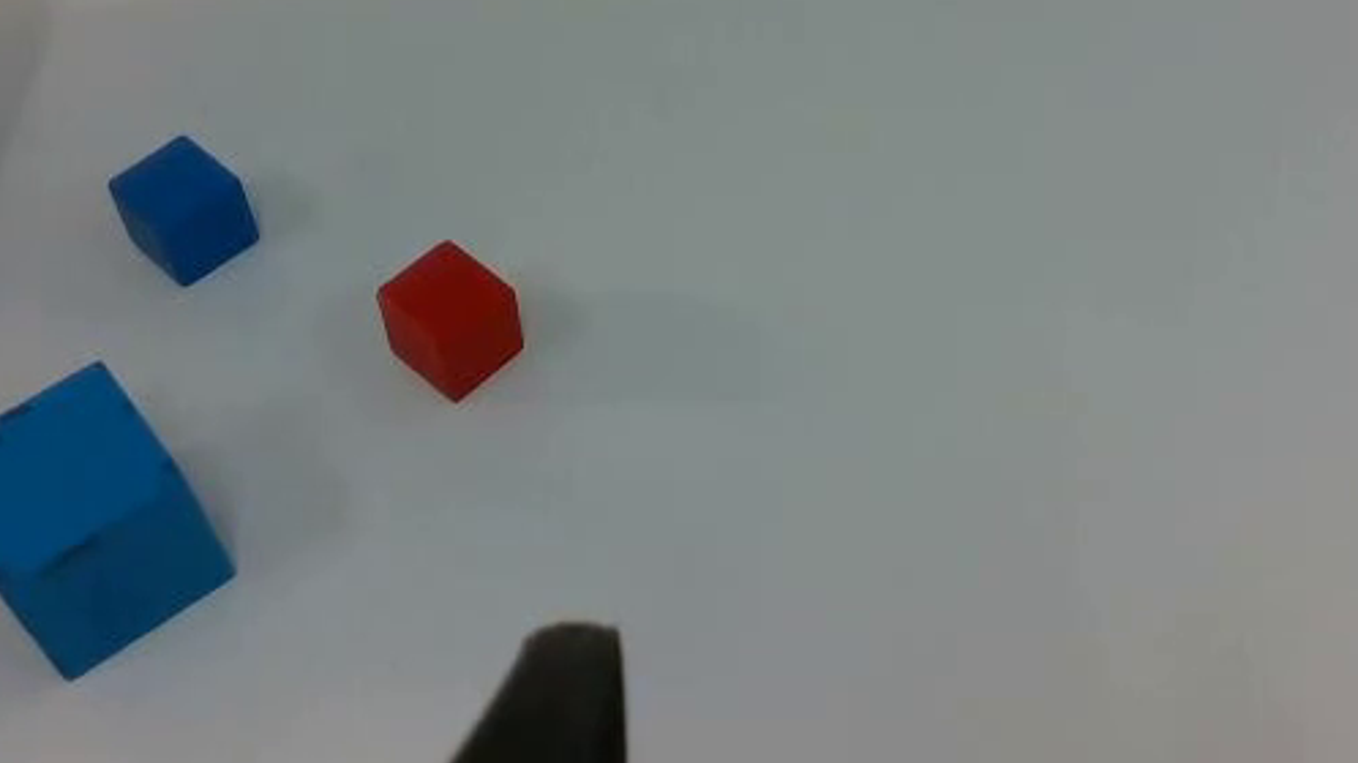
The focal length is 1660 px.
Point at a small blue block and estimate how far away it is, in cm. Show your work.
Position in the image: (178, 197)
Endpoints: (150, 154), (221, 264)
Span in the image = √((221 − 150)² + (264 − 154)²) = 131 px
Real span ≈ 4.0 cm
Distance from the camera = focal length × real span / span in the image = 1660 × 4.0 / 131 = 50.7 cm
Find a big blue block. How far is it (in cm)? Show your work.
Position in the image: (85, 527)
Endpoints: (12, 408), (149, 628)
Span in the image = √((149 − 12)² + (628 − 408)²) = 259 px
Real span ≈ 6.7 cm
Distance from the camera = focal length × real span / span in the image = 1660 × 6.7 / 259 = 42.9 cm
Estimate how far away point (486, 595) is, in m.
0.442
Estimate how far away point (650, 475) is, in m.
0.462
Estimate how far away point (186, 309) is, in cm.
51.3
